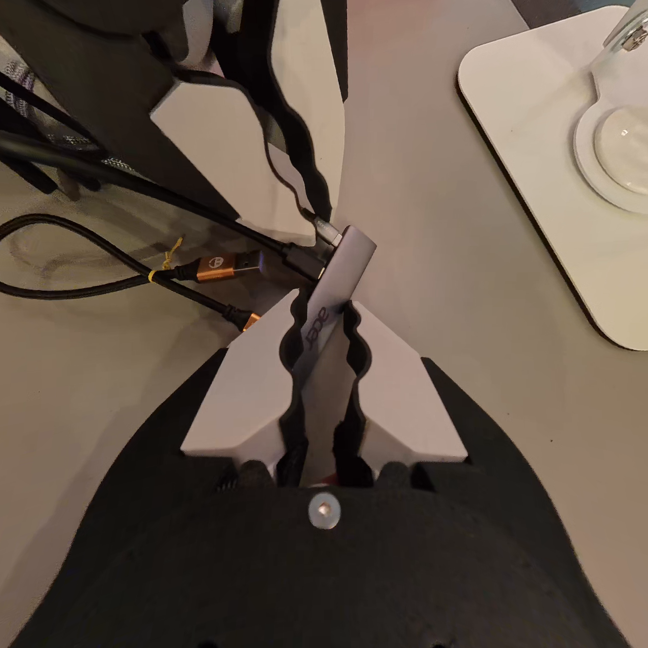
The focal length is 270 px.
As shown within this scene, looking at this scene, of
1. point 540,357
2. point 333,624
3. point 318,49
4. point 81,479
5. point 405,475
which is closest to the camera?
point 333,624

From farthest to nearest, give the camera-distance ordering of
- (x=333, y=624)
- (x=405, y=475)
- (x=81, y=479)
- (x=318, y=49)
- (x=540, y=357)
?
(x=540, y=357) → (x=81, y=479) → (x=318, y=49) → (x=405, y=475) → (x=333, y=624)

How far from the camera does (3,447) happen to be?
13.5cm

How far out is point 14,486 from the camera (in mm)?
133

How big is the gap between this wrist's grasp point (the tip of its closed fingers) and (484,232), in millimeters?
111

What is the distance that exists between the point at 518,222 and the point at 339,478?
189 mm

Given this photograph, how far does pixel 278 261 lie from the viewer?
16.1 cm

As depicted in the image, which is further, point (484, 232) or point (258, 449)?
point (484, 232)

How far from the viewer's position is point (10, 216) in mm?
154

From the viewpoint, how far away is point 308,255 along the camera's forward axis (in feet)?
0.470

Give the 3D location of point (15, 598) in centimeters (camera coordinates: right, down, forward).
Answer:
(-14.3, 12.7, 12.6)

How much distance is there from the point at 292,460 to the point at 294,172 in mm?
167

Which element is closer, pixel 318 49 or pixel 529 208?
pixel 318 49

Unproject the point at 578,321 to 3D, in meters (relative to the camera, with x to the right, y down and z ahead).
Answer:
(0.155, -0.002, 0.166)

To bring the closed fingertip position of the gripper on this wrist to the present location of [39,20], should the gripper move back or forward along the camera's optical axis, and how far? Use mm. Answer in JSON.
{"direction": "back", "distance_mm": 98}

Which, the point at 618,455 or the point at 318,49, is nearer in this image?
the point at 318,49

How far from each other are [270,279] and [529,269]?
0.160 metres

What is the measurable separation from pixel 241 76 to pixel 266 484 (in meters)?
0.131

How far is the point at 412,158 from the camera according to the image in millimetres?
177

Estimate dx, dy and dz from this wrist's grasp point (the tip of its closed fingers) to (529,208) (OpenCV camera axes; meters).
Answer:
(0.132, -0.060, 0.024)

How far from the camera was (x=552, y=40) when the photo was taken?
19.4cm

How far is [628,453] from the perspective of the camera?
15.4cm

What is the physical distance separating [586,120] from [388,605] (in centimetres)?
27.6

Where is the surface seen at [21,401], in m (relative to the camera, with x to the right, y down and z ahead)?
(-0.155, 0.040, 0.139)

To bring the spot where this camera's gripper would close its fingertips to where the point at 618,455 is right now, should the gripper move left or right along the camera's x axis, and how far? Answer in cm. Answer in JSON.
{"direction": "right", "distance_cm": 16.7}

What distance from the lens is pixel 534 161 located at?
0.177m

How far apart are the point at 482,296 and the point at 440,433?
4.96 inches
